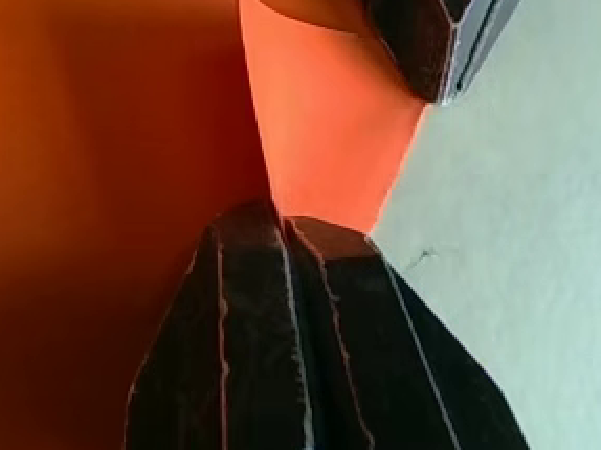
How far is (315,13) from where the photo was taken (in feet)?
0.418

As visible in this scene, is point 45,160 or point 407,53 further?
point 407,53

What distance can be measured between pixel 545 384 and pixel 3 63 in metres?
0.095

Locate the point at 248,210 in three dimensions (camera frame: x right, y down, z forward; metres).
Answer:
(-0.006, -0.002, 0.098)

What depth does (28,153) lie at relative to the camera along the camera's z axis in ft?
0.300

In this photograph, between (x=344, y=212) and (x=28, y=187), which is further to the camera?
(x=344, y=212)

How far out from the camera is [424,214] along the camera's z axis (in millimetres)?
128

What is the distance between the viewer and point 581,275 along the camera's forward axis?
147mm

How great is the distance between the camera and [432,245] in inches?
5.03

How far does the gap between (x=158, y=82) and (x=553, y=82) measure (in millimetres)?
83

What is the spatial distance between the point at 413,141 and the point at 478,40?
0.061 feet

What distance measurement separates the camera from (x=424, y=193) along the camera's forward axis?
5.08 inches

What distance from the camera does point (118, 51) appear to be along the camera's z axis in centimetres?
10.2

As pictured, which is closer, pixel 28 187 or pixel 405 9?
pixel 28 187

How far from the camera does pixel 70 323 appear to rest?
9.0 cm

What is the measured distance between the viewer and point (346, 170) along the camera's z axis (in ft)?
0.392

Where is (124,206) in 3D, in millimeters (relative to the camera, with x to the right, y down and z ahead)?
(-21, -2, 97)

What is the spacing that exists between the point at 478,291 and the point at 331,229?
48 millimetres

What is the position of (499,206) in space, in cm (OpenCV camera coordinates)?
(3.2, -0.3, 13.9)

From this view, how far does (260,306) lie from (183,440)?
0.048 ft

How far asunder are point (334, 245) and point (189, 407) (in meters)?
0.027
